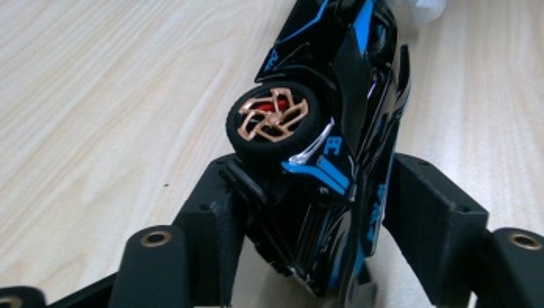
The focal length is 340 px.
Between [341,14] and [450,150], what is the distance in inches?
3.64

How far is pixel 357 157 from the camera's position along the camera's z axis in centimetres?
7.7

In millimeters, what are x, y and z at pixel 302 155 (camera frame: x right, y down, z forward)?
(6, 0, 71)

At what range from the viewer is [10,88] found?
18.8 centimetres

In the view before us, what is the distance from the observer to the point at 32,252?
13.3 cm

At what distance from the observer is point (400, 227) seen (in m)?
0.087

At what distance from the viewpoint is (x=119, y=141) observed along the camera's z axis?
0.161 meters

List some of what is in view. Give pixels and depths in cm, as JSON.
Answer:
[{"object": "toy car", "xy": [324, 149], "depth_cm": 7.2}, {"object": "pale wood-grain tabletop", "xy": [74, 86], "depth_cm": 18.5}]

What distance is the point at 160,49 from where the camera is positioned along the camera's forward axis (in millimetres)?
198

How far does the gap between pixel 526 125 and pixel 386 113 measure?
0.108m

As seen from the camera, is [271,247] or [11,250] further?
[11,250]

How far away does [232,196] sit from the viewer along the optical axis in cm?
7.8

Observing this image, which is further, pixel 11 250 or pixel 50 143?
pixel 50 143

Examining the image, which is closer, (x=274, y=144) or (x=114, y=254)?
(x=274, y=144)

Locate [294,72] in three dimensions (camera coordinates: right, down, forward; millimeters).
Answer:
(5, -19, 81)

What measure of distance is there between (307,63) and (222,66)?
0.114 m

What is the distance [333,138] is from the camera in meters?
0.073

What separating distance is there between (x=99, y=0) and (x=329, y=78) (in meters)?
0.219
